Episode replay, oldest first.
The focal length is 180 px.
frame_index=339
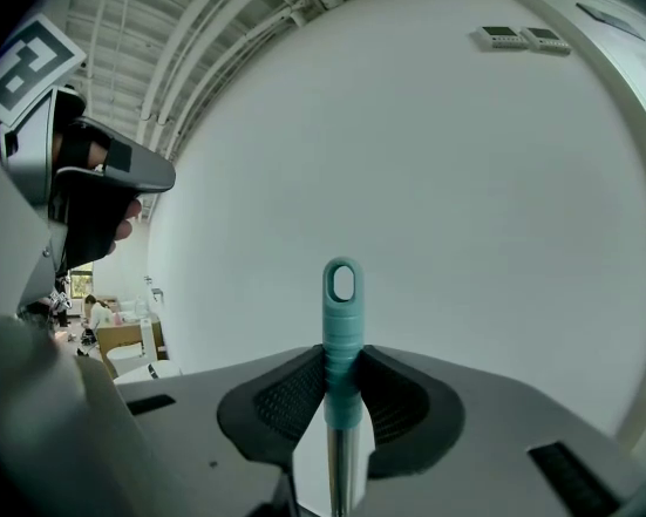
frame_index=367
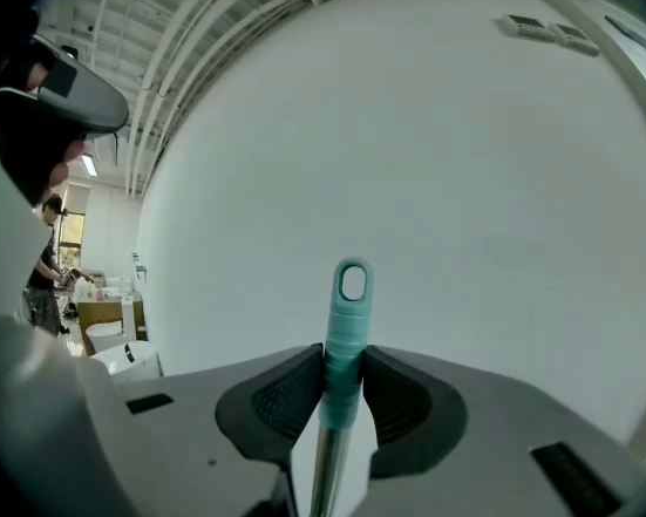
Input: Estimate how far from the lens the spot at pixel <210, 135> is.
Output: 57.8 centimeters
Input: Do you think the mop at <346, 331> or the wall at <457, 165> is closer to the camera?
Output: the mop
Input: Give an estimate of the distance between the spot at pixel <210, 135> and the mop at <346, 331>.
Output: 86.6 centimeters
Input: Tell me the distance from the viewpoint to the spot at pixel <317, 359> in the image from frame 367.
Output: 9.5 centimeters
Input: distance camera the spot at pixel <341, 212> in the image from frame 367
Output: 22.3 centimeters
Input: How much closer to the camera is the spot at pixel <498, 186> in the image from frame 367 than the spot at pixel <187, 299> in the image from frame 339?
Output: 68.3 centimeters
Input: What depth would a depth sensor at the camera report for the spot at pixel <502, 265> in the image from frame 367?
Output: 12.4 centimeters
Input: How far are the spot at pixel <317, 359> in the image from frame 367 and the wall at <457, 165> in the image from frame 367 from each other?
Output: 22.8 centimeters
